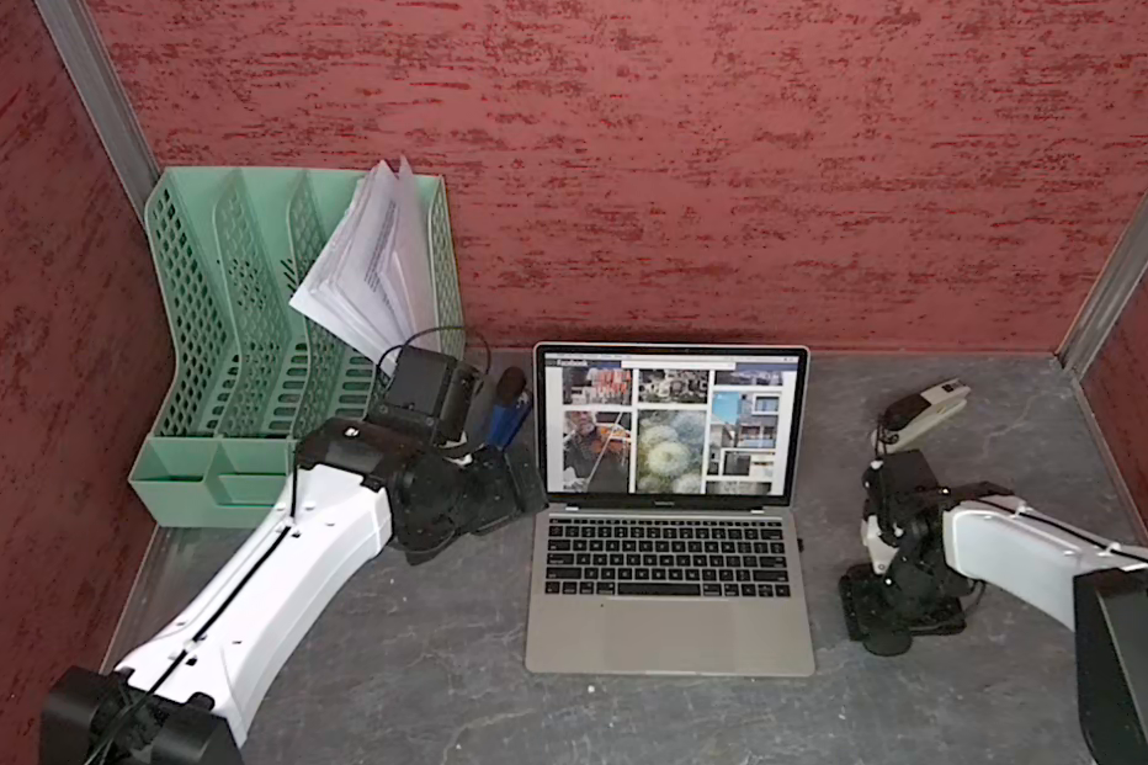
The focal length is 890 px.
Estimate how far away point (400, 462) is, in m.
0.588
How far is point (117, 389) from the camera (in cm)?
101.4
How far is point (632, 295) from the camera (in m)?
1.194
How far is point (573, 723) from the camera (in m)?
0.905
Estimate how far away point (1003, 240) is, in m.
1.129
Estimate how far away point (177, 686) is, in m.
0.449
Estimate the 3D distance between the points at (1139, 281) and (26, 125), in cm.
126.6
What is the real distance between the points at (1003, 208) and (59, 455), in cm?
109.3
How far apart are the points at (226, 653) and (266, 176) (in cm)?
74.6
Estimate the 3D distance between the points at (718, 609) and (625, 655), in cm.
11.6
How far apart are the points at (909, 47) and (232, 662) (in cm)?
86.6
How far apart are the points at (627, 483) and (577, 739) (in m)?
0.297
